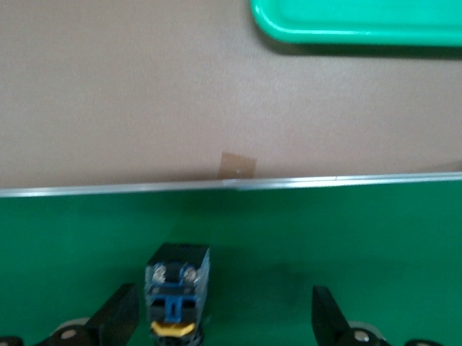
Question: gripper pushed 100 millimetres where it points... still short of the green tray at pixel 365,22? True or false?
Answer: False.

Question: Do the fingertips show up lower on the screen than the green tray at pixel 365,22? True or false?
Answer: True.

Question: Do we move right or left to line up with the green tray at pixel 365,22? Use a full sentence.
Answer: The green tray at pixel 365,22 lies to the gripper's right.

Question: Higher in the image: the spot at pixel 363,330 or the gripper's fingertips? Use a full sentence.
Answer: In the image, the gripper's fingertips appear higher than the spot at pixel 363,330.

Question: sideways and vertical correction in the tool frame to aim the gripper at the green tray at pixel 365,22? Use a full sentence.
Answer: Move the gripper 101 millimetres to the right and 175 millimetres up.

